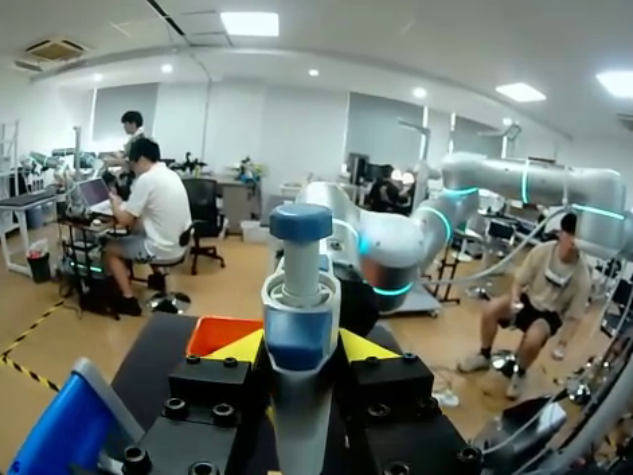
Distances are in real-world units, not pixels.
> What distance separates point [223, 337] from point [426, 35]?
3.14 m.
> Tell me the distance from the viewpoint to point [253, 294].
2.46 m.
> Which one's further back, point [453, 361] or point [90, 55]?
Point [90, 55].
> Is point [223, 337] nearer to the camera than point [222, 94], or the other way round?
Point [223, 337].
